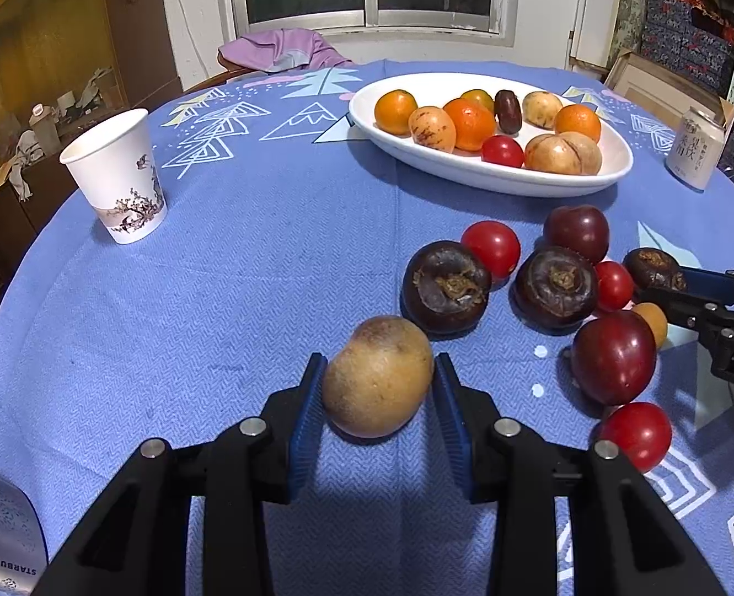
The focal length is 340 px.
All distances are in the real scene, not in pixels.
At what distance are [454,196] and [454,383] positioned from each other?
0.16 meters

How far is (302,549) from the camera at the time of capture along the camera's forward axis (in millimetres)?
95

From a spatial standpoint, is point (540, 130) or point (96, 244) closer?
point (96, 244)

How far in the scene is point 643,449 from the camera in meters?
0.08

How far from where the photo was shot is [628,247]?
0.600ft

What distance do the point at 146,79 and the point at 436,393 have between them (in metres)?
1.29

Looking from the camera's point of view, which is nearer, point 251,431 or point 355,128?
point 251,431

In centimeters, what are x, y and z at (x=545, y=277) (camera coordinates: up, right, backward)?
(0.9, 8.3, -14.3)

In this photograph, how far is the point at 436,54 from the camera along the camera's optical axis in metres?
1.07

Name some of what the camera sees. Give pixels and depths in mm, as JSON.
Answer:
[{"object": "tan round fruit", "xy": [379, 377], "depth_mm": 100}, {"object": "purple cloth", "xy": [279, 49], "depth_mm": 811}, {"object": "blue tablecloth", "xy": [219, 331], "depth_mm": 157}, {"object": "white oval plate", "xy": [494, 182], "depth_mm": 185}, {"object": "paper cup", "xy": [117, 176], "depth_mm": 168}]

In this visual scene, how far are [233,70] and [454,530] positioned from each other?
1202mm

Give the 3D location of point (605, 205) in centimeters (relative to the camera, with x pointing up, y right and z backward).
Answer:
(7.1, 18.8, -21.2)

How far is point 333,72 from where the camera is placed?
1.402 feet

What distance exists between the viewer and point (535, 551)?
4.1cm

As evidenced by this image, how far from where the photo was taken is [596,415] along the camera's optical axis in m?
0.12

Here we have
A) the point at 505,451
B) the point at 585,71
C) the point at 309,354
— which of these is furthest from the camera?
the point at 585,71

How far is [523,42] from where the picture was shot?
100.6 cm

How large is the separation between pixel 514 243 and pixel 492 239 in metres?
0.01
